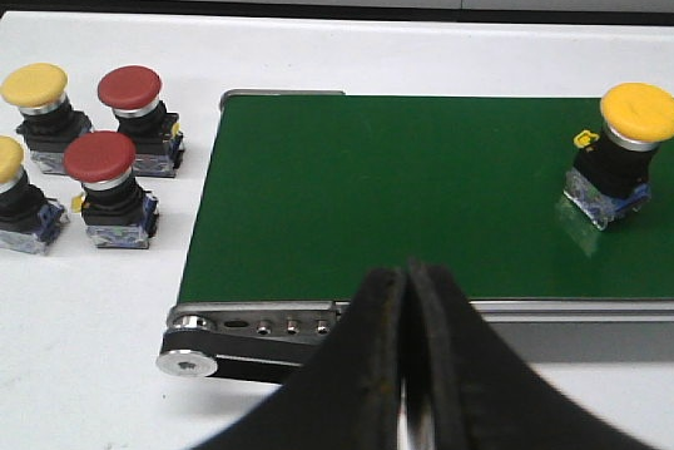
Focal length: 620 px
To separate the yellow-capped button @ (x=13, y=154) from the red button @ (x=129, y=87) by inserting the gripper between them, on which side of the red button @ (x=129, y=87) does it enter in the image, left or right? left
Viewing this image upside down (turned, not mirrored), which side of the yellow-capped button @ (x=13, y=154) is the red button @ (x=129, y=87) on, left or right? left
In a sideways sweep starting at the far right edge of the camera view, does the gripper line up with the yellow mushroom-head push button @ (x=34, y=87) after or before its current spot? after
